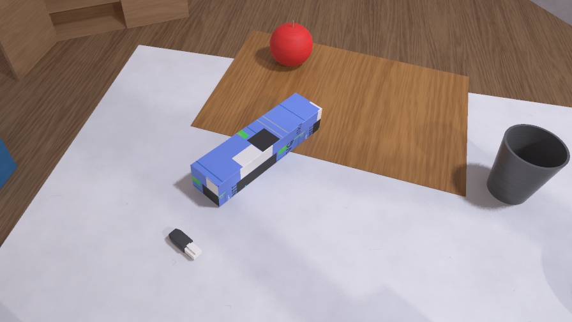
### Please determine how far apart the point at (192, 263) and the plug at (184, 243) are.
approx. 2.3cm

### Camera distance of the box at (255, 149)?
approx. 54.3cm

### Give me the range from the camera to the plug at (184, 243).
approx. 48.2cm

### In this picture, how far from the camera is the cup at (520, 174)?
approx. 51.5cm

